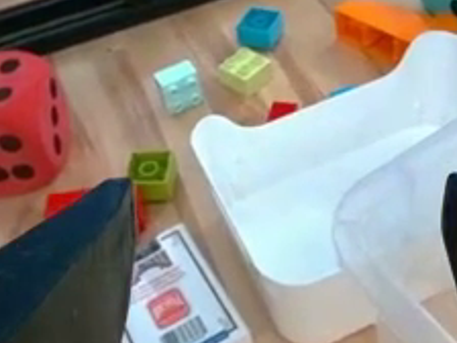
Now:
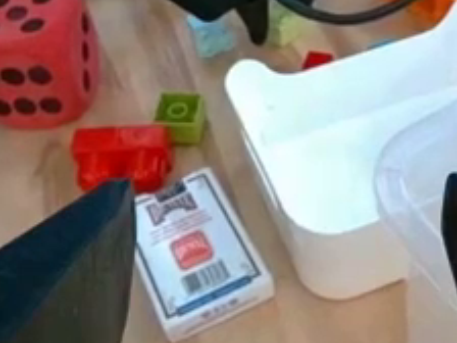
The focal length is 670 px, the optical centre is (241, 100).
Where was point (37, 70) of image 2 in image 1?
[8, 138]
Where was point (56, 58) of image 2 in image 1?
[25, 125]
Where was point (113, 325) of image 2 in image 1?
on the gripper
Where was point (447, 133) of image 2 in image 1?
[402, 180]
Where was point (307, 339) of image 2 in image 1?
out of view
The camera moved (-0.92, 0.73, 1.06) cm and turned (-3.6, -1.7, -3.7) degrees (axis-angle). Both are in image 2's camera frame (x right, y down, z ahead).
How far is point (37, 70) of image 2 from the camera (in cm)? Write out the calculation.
In image 1: (8, 138)
Lens distortion: small
With the camera's turn undone = (8, 138) rotated by (3.6, 1.7, 3.7) degrees = (30, 81)
Parallax in y = 81 − 70 = 11 px
Pixels from centre = 81 − 100 = -19 px
Depth = (focal length × move down − pixels from centre × move ahead) ÷ parallax = (670 × 0.73 − (-19) × 1.06) ÷ 11 = (489.1 − (-20.14)) ÷ 11 = 509.24 ÷ 11 = 46.3 cm
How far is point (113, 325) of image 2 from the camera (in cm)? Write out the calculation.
In image 1: it moves with the camera, so can't triangulate
Estimated depth ≈ 9.2 cm
